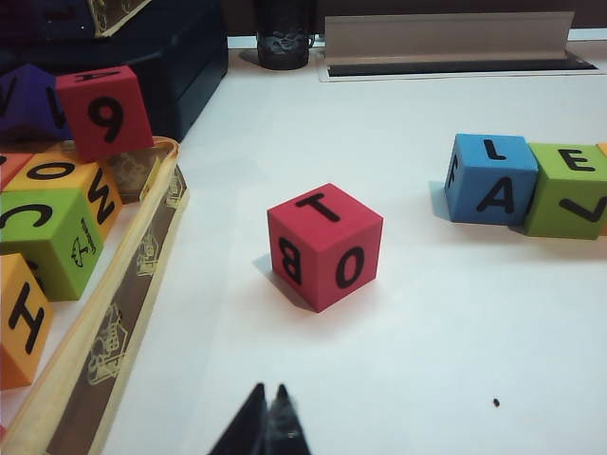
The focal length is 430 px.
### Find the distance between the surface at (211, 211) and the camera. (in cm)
Roughly 35.0 cm

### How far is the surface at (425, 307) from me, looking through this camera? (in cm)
Roughly 26.7 cm

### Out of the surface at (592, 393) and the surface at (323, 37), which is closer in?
The surface at (592, 393)

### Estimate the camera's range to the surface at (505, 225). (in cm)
Roughly 32.8 cm

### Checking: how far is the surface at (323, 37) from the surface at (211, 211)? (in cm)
Roughly 44.3 cm

